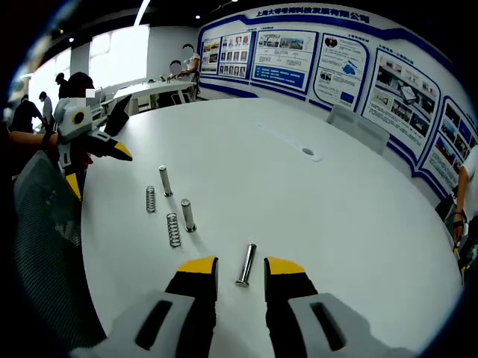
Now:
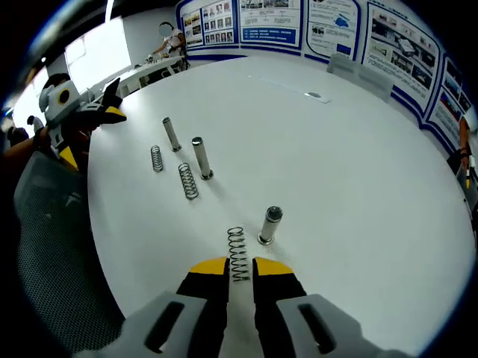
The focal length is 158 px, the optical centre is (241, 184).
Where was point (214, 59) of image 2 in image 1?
[224, 91]
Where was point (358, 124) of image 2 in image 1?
[344, 186]
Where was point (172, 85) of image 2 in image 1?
[177, 116]
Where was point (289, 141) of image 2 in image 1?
[271, 204]
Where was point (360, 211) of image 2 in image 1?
[325, 275]
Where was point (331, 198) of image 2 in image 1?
[298, 263]
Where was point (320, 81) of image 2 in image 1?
[317, 135]
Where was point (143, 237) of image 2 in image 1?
[129, 267]
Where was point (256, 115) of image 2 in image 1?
[246, 172]
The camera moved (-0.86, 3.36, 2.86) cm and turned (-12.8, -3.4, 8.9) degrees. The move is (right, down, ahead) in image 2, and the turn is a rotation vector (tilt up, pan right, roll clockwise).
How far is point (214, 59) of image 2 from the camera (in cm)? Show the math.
Same point in image 1: (224, 91)
Lens distortion: too large to triangulate
Estimated depth: about 264.9 cm
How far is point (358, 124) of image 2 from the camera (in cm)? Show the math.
Same point in image 1: (344, 186)
Lens distortion: too large to triangulate
Estimated depth: about 28.7 cm
